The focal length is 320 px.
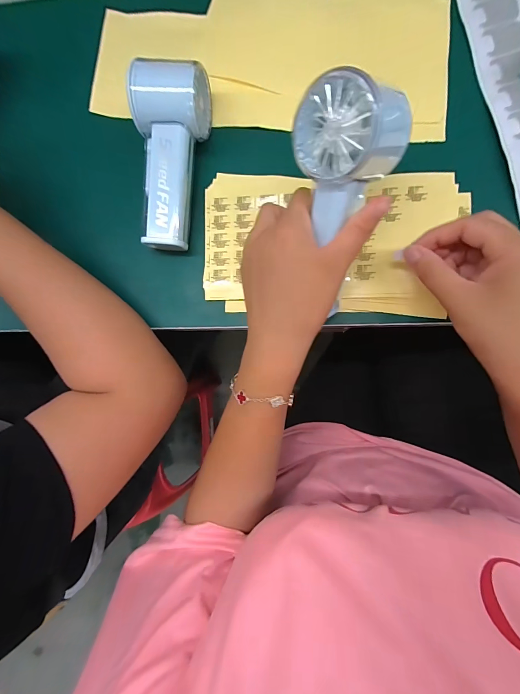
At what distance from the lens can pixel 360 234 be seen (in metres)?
0.205

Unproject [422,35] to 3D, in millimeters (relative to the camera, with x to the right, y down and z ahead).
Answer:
(148, -283, 287)

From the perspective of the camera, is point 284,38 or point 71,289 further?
point 284,38

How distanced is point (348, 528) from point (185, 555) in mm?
144

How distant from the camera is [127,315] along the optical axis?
0.277 metres

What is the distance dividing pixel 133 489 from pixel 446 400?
1.547 ft

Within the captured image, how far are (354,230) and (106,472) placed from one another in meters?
0.249

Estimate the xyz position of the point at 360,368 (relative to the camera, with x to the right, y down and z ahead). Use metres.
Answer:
(0.152, 0.033, 0.482)

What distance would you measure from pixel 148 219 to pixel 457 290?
0.253 metres

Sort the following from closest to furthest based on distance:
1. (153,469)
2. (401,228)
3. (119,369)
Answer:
(119,369) → (401,228) → (153,469)

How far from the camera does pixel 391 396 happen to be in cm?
44.9

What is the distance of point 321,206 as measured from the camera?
21.5 centimetres

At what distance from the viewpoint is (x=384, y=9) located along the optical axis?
29.3 centimetres

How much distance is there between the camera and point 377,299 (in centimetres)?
28.2

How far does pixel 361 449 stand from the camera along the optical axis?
1.265 ft

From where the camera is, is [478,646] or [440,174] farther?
[440,174]

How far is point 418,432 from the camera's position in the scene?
16.42 inches

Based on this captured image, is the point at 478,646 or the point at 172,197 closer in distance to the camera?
the point at 478,646

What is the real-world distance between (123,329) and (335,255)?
17.9 centimetres

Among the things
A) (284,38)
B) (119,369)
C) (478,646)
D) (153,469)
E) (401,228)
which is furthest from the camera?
(153,469)

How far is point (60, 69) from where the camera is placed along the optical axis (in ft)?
1.166

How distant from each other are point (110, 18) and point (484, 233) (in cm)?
40.2

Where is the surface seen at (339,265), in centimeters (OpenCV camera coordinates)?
(5.3, -5.4, 21.1)
